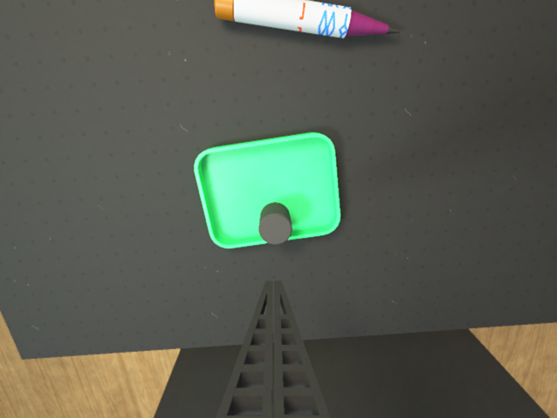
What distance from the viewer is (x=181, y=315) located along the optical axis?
281 mm

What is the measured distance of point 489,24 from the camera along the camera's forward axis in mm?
207

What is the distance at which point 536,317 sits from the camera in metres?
0.290

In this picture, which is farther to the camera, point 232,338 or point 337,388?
point 337,388

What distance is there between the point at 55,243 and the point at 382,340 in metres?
0.739

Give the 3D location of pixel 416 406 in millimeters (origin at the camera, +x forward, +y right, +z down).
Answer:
(570, 276, 394)

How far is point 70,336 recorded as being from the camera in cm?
28.6

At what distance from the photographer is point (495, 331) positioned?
1.128 meters

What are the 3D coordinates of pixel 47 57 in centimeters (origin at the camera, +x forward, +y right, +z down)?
(20.8, -16.9, -11.0)

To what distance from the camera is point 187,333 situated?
28.7 cm

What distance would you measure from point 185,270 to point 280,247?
9.1 cm

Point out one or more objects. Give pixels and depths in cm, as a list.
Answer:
- tray (266, 182): 23.7 cm
- cylinder (275, 223): 21.6 cm
- marker (301, 16): 18.8 cm

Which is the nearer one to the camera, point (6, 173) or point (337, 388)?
point (6, 173)

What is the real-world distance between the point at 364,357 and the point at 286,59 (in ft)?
2.297

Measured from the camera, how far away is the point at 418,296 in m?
0.279

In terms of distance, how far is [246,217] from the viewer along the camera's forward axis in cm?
24.7

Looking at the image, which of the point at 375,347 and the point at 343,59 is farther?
the point at 375,347

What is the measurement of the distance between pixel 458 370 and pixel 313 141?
0.695 m
